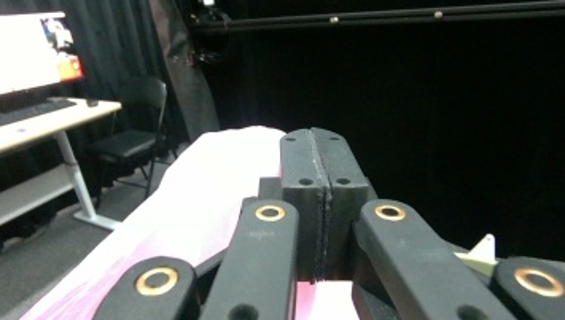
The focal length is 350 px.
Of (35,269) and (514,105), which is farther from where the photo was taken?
(35,269)

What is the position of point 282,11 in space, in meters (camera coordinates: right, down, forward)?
(0.000, -0.590, 1.365)

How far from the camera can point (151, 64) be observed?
261.8cm

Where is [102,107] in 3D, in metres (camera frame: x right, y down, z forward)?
(-0.879, -0.257, 1.676)

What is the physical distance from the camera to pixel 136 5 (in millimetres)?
2446

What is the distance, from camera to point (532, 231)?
52.13 inches

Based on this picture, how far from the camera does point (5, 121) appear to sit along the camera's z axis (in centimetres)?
155.3

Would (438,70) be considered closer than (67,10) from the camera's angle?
Yes

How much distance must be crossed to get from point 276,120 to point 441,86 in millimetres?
710

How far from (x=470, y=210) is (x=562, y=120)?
0.458 metres

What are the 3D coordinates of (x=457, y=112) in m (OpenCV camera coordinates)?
(0.633, -0.173, 1.244)

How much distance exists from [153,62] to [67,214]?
123.2 cm

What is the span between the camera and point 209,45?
1566 mm

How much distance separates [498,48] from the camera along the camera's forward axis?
110.2 cm

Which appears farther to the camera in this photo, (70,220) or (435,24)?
(70,220)

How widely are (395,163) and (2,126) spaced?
1708 mm

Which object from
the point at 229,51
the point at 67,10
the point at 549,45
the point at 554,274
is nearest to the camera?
the point at 554,274

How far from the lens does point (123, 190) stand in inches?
95.43

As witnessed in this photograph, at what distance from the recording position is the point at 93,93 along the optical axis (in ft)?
7.384

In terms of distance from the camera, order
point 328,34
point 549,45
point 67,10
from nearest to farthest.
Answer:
point 549,45 → point 328,34 → point 67,10

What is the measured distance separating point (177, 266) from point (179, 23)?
1.590m

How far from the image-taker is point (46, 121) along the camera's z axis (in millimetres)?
1519

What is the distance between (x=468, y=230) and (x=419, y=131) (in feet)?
1.560
